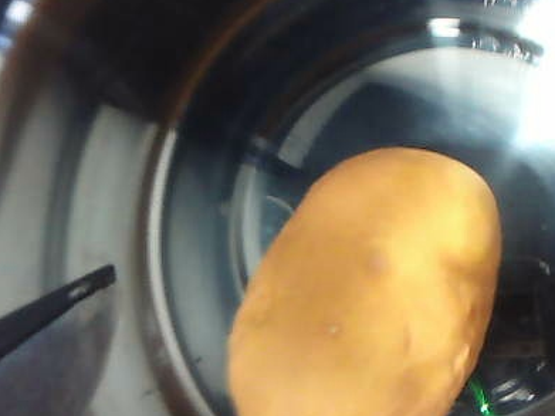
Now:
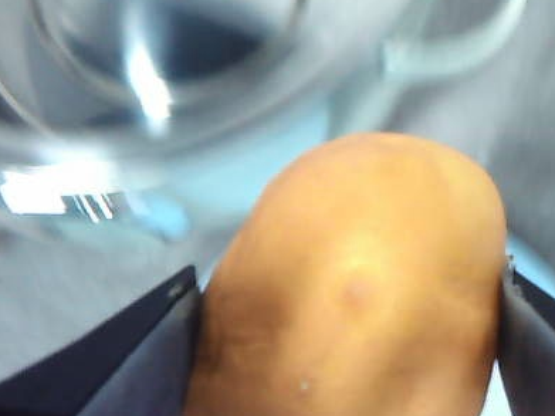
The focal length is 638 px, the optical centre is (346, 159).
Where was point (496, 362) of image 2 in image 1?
on the gripper
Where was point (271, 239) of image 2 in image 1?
moved
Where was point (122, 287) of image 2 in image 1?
out of view
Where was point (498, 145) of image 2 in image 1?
out of view
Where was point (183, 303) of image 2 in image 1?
on the gripper
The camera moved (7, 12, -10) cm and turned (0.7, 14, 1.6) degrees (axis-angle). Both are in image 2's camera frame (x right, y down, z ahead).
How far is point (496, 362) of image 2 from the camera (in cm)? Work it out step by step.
In image 1: it moves with the camera, so can't triangulate
Estimated depth ≈ 12.2 cm
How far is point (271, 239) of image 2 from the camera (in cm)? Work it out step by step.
In image 1: it moved, so can't triangulate
Estimated depth ≈ 11.2 cm
